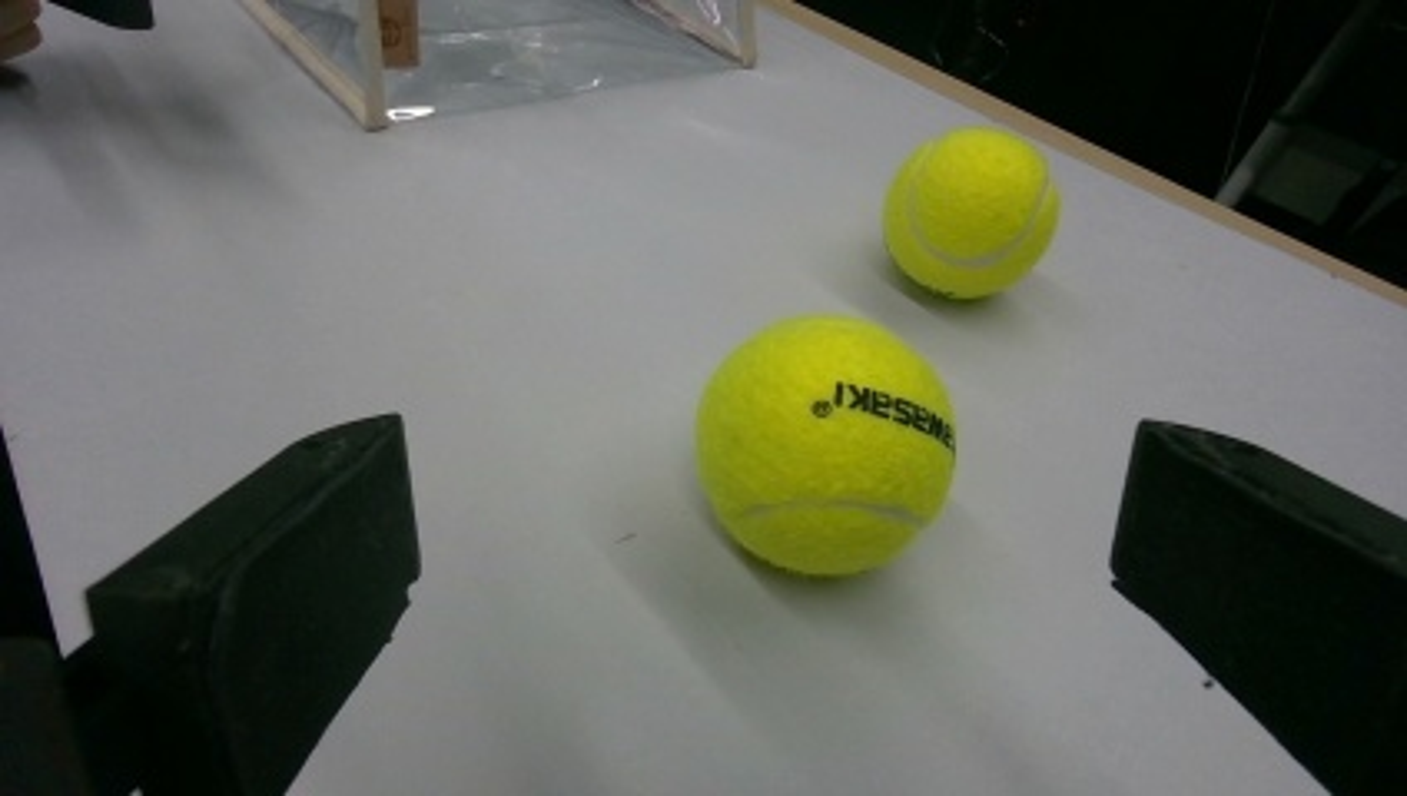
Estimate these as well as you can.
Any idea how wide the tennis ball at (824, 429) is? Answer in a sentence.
I'd put it at 6.1 cm.

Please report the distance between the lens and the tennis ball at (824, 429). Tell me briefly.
Roughly 16.0 cm from the viewpoint.

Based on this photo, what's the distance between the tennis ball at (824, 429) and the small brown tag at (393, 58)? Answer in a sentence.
My estimate is 29.0 cm.

